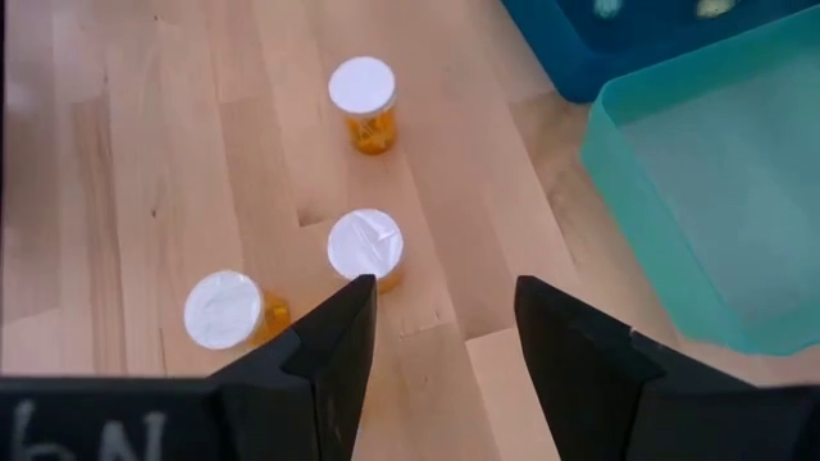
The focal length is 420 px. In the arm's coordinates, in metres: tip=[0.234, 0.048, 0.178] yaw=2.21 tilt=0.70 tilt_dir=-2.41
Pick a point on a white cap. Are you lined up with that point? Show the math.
White cap: pixel (223, 305)
Spot straight below the gripper: (448, 350)
Gap right in the picture: about -0.127 m
Gap up in the picture: about 0.020 m
Picture right, in the arm's axes = (cos(yaw), sin(yaw)) = (cos(2.21), sin(2.21)) = (-0.597, 0.803)
Picture up, in the arm's axes = (-sin(yaw), cos(yaw)) = (-0.803, -0.597)
Move = gap right * picture right + gap up * picture up = -0.127 * (-0.597, 0.803) + 0.020 * (-0.803, -0.597) = (0.060, -0.114) m
New position = tip + move = (0.234, 0.048) + (0.060, -0.114) = (0.294, -0.066) m
Distance to move = sqrt(0.060^2 + (-0.114)^2) = 0.129 m
Lined up (within 0.02 m)? 0.129 >= 0.02, so no
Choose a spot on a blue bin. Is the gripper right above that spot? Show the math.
Blue bin: pixel (645, 24)
Spot straight below the gripper: (448, 350)
Gap right in the picture: about 0.182 m
Gap up in the picture: about 0.276 m
Picture right, in the arm's axes = (cos(yaw), sin(yaw)) = (cos(2.21), sin(2.21)) = (-0.597, 0.803)
Picture up, in the arm's axes = (-sin(yaw), cos(yaw)) = (-0.803, -0.597)
Move = gap right * picture right + gap up * picture up = 0.182 * (-0.597, 0.803) + 0.276 * (-0.803, -0.597) = (-0.330, -0.019) m
New position = tip + move = (0.234, 0.048) + (-0.330, -0.019) = (-0.096, 0.029) m
Distance to move = sqrt((-0.330)^2 + (-0.019)^2) = 0.331 m
Lined up (within 0.02 m)? 0.331 >= 0.02, so no
